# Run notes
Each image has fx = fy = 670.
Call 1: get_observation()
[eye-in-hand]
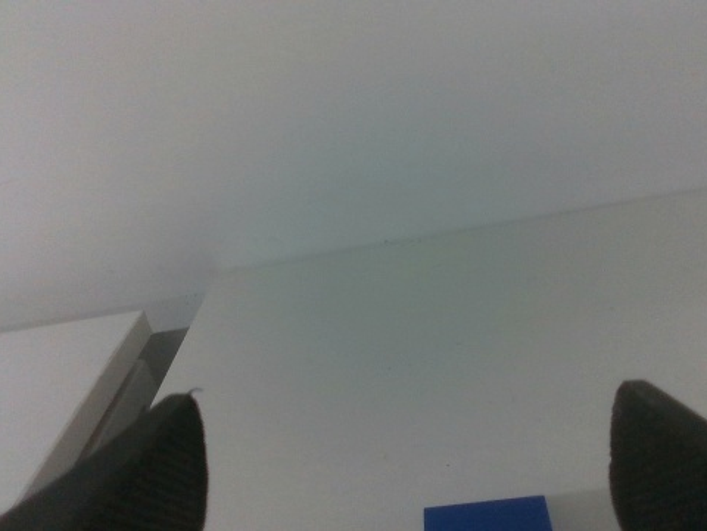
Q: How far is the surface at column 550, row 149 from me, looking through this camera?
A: 58.9 centimeters
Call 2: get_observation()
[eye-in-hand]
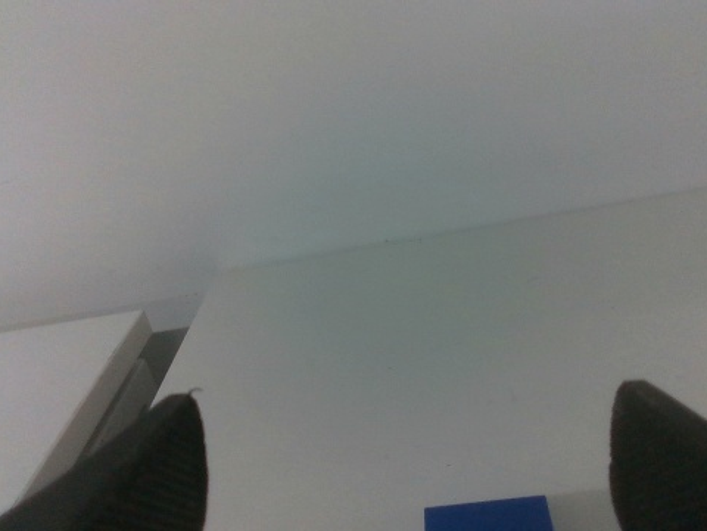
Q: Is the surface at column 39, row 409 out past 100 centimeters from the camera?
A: no
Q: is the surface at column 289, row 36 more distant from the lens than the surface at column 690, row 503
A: yes
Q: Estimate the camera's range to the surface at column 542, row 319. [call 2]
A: 47.5 centimeters
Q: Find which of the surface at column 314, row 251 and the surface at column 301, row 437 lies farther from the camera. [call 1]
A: the surface at column 314, row 251
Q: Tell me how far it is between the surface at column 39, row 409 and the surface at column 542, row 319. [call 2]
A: 38.5 centimeters
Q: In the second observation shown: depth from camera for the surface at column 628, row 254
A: 52.7 centimeters
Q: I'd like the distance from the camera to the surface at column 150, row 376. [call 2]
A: 60.4 centimeters
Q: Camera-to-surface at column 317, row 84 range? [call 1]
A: 57.8 centimeters
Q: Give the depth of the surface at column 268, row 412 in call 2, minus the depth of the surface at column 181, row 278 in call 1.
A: -22.8 centimeters
